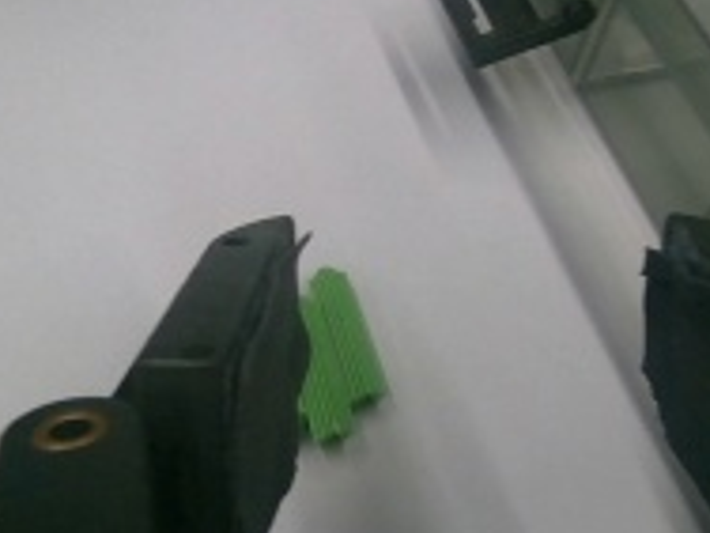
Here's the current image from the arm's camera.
From this vantage point, how far off is point (x=266, y=270)? Use metres.
=> 0.086 m
Point (x=266, y=270) and point (x=383, y=115): distance? Use metres.
=> 0.091 m
Answer this for the image: point (x=530, y=77) closer to the camera than point (x=394, y=493)? Return a boolean.
=> False
How far off is point (x=549, y=1) from whoever took this picture? Use metres.
=> 0.156 m
Point (x=118, y=17) — depth? Use metres.
=> 0.179 m
